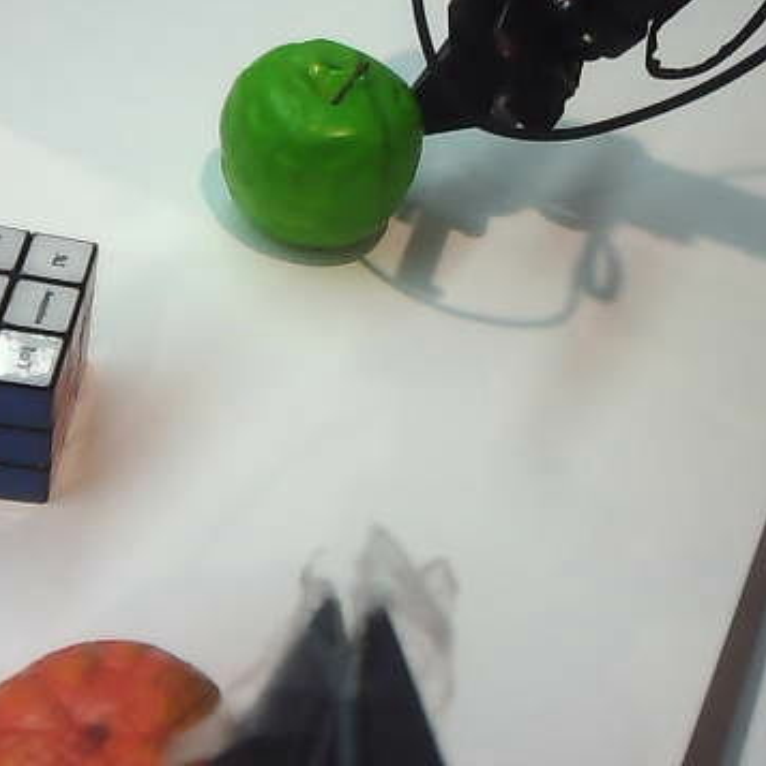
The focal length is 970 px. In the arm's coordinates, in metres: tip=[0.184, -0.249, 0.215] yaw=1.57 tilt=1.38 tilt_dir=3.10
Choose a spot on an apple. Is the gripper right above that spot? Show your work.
Apple: at (318, 144)
Spot straight below the gripper: below the image
Error right in the image ≈ -0.014 m
Error up in the image ≈ 0.249 m
Image right, in the arm's axes = (cos(yaw), sin(yaw)) = (cos(1.57), sin(1.57)) = (0.001, 1.000)
Image up, in the arm's axes = (-sin(yaw), cos(yaw)) = (-1.000, 0.001)
Move = error right · image right + error up · image up = -0.014 · (0.001, 1.000) + 0.249 · (-1.000, 0.001) = (-0.249, -0.014) m
New position = tip + move = (0.184, -0.249) + (-0.249, -0.014) = (-0.065, -0.263) m
Distance to move = √((-0.249)² + (-0.014)²) = 0.249 m
Lined up (within 0.02 m)? 0.249 ≥ 0.02, so no
